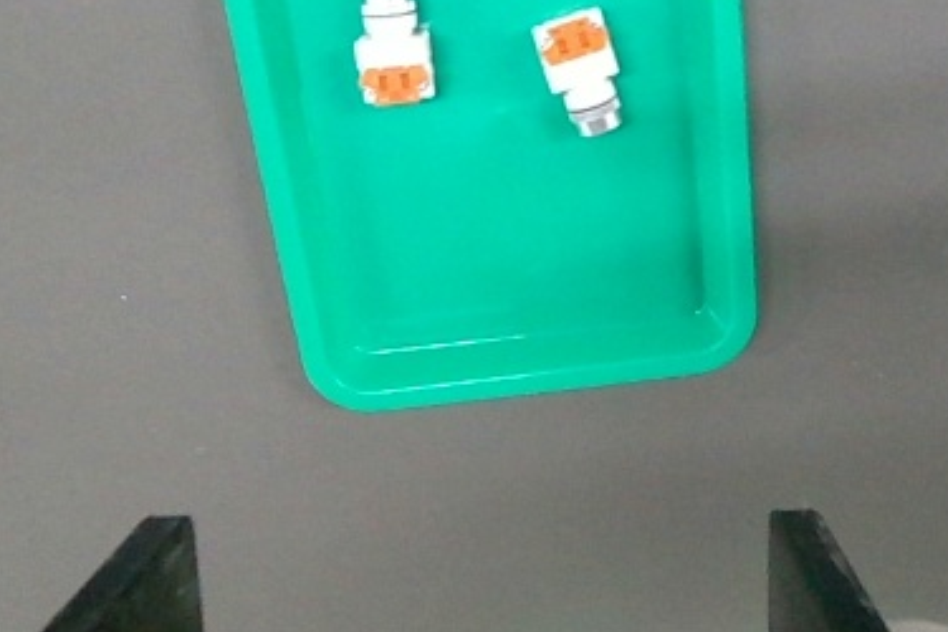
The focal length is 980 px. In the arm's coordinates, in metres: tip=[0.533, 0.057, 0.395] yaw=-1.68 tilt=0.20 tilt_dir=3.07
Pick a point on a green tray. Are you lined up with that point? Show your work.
Green tray: pixel (476, 249)
Going straight down, the gripper lands at: (522, 115)
Offset right in the picture ≈ -0.030 m
Offset up in the picture ≈ -0.079 m
Picture right, in the arm's axes = (cos(yaw), sin(yaw)) = (cos(-1.68), sin(-1.68)) = (-0.109, -0.994)
Picture up, in the arm's axes = (-sin(yaw), cos(yaw)) = (0.994, -0.109)
Move = offset right × picture right + offset up × picture up = -0.030 × (-0.109, -0.994) + (-0.079) × (0.994, -0.109) = (-0.075, 0.038) m
Goal = tip + move = (0.533, 0.057) + (-0.075, 0.038) = (0.458, 0.095) m
Length of the move = √((-0.075)² + 0.038²) = 0.084 m
Lined up (within 0.02 m)? 0.084 ≥ 0.02, so no
